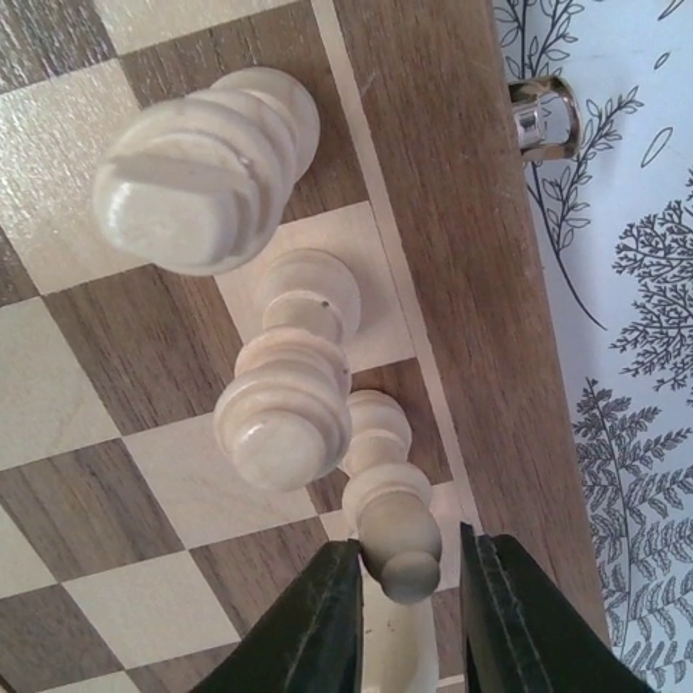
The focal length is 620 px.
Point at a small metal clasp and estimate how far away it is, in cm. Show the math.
Position in the image: (546, 116)
Opposite edges: (539, 78), (553, 159)
Size in the image = √((553 − 539)² + (159 − 78)²) = 82 px
True size ≈ 1.4 cm
Depth = focal length × true size / size in the image = 620 × 1.4 / 82 = 10.6 cm
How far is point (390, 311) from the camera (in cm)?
11.2
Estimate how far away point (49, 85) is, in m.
0.092
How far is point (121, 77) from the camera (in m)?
0.092
